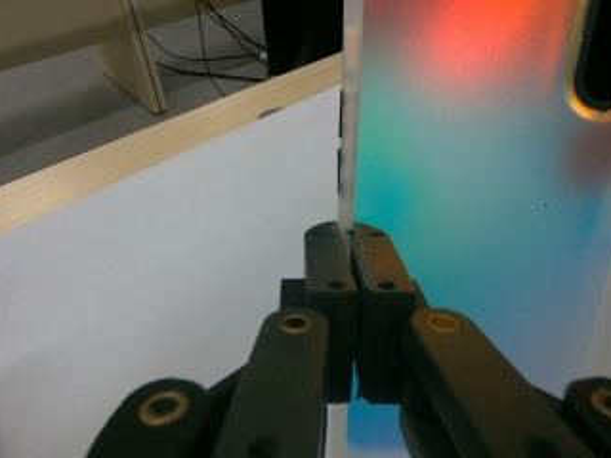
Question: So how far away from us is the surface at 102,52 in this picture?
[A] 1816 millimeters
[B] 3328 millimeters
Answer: A

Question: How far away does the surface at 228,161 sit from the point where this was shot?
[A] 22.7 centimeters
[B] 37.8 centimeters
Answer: B

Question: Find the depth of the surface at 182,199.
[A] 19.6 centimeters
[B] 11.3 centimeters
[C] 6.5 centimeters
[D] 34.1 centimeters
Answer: D

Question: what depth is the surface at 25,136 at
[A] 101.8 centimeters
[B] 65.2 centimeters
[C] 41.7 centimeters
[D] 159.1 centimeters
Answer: D

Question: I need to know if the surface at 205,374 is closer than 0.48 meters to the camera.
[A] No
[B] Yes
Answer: B

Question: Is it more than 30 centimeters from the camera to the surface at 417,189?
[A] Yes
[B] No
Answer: B

